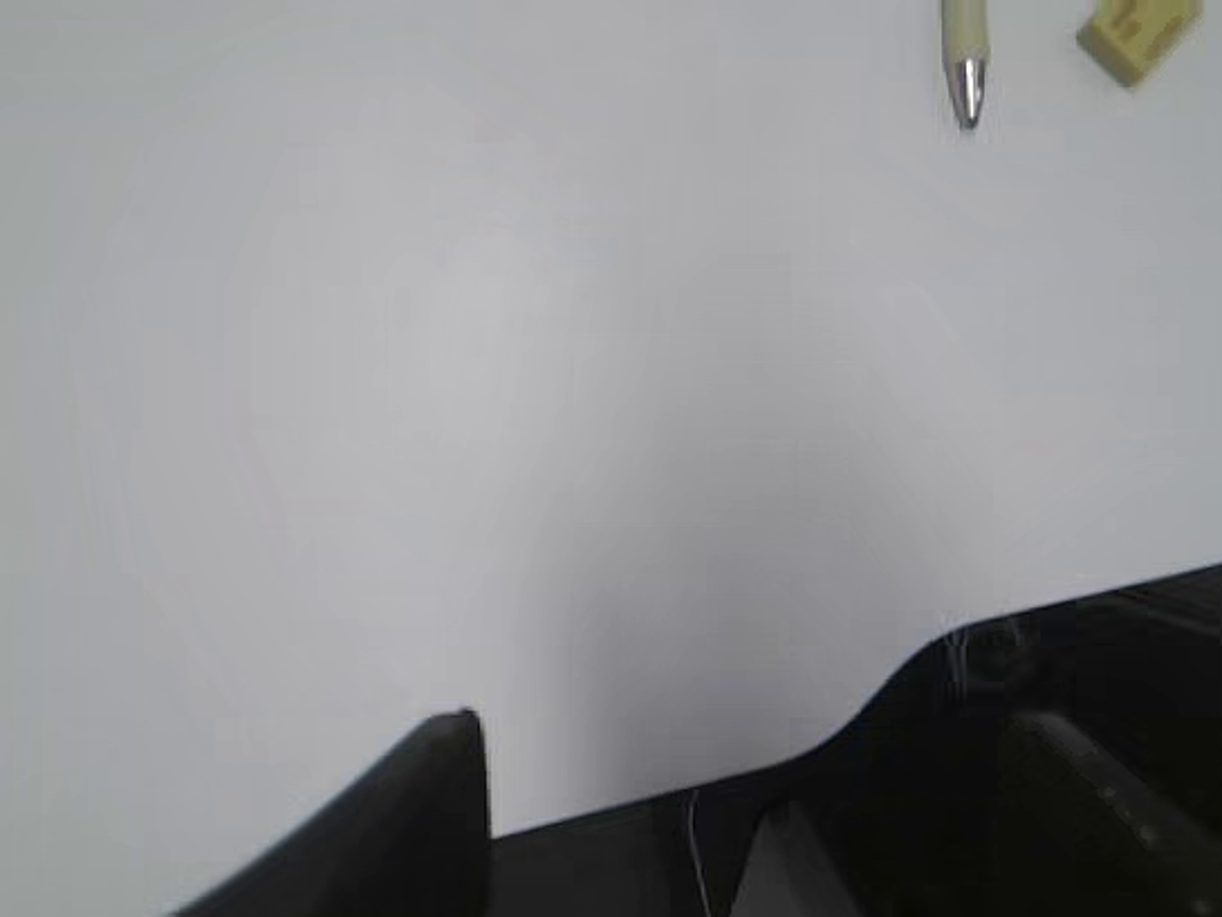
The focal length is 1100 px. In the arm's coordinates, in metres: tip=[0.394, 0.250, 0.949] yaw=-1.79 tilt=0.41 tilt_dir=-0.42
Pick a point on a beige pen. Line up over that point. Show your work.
Beige pen: pixel (965, 57)
Spot straight below the gripper: (672, 638)
Offset right in the image ≈ 0.075 m
Offset up in the image ≈ 0.155 m
Image right, in the arm's axes = (cos(yaw), sin(yaw)) = (cos(-1.79), sin(-1.79)) = (-0.217, -0.976)
Image up, in the arm's axes = (-sin(yaw), cos(yaw)) = (0.976, -0.217)
Move = offset right · image right + offset up · image up = 0.075 · (-0.217, -0.976) + 0.155 · (0.976, -0.217) = (0.135, -0.107) m
Goal = tip + move = (0.394, 0.250) + (0.135, -0.107) = (0.529, 0.143) m
Length of the move = √(0.135² + (-0.107)²) = 0.172 m
Lined up already (within 0.02 m)? 0.172 ≥ 0.02, so no
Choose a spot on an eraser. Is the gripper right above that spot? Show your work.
Eraser: pixel (1128, 34)
Spot straight below the gripper: (672, 638)
Offset right in the image ≈ 0.119 m
Offset up in the image ≈ 0.162 m
Image right, in the arm's axes = (cos(yaw), sin(yaw)) = (cos(-1.79), sin(-1.79)) = (-0.217, -0.976)
Image up, in the arm's axes = (-sin(yaw), cos(yaw)) = (0.976, -0.217)
Move = offset right · image right + offset up · image up = 0.119 · (-0.217, -0.976) + 0.162 · (0.976, -0.217) = (0.132, -0.151) m
Goal = tip + move = (0.394, 0.250) + (0.132, -0.151) = (0.526, 0.099) m
Length of the move = √(0.132² + (-0.151)²) = 0.201 m
Lined up (within 0.02 m)? 0.201 ≥ 0.02, so no
